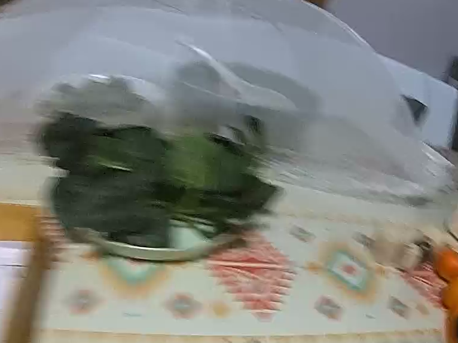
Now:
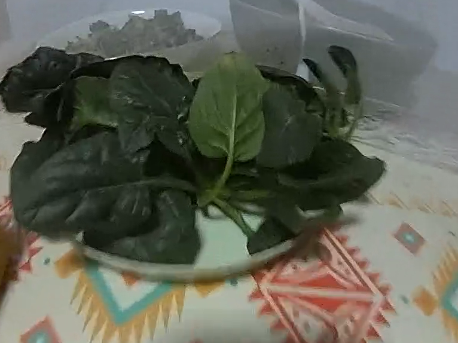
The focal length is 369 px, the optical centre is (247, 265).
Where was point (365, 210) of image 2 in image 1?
[270, 218]
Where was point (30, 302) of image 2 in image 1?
[68, 279]
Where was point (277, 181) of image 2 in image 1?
[216, 201]
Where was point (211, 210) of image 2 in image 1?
[175, 218]
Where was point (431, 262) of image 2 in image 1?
[317, 246]
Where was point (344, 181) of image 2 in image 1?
[257, 198]
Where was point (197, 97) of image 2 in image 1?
[168, 152]
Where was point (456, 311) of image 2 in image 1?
[335, 273]
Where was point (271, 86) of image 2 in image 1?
[213, 145]
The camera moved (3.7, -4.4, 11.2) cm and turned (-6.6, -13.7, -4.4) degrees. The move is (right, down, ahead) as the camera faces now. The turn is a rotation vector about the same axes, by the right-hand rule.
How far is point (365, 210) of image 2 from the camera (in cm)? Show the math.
Match in image 1: (270, 218)
Lens distortion: too large to triangulate
Depth ≈ 21.4 cm
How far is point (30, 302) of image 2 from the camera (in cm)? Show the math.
Match in image 1: (68, 279)
Lens distortion: too large to triangulate
Depth ≈ 15.4 cm
